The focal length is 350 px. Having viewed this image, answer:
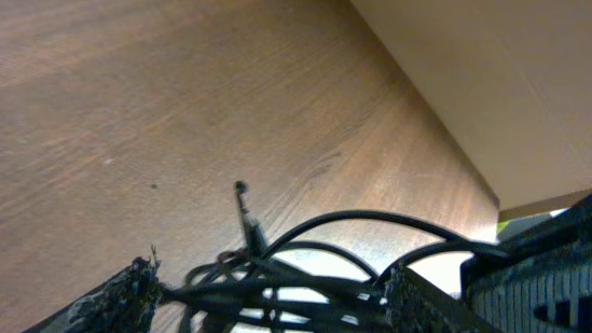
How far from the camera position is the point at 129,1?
411 mm

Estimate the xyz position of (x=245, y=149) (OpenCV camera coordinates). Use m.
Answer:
(-0.064, -0.022, 0.434)

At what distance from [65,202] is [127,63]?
0.171 m

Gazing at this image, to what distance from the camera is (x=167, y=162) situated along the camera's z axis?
36.2 cm

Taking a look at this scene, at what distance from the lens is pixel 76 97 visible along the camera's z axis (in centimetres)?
32.8

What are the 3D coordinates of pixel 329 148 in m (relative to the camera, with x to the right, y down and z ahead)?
(0.050, -0.028, 0.536)

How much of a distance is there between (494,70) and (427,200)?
32.6 centimetres

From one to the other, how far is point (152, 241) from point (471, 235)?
61.5 centimetres

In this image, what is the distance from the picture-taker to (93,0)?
38.1 centimetres

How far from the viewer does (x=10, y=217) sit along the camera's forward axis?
0.261 metres

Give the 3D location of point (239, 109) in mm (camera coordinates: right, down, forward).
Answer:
(-74, -75, 454)

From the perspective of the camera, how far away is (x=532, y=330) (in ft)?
0.339

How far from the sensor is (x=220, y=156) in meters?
0.406

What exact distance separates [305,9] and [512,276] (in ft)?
2.117

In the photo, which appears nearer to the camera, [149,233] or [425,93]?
[149,233]

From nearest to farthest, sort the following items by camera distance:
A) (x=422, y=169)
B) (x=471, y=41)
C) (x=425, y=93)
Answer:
1. (x=422, y=169)
2. (x=471, y=41)
3. (x=425, y=93)

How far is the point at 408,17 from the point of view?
2.501 ft

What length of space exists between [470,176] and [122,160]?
0.739 metres

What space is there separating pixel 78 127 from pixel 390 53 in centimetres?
68.4

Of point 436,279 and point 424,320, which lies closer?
point 424,320

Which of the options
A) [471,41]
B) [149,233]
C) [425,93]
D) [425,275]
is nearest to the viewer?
[149,233]

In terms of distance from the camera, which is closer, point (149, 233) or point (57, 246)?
point (57, 246)

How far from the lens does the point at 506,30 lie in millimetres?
695
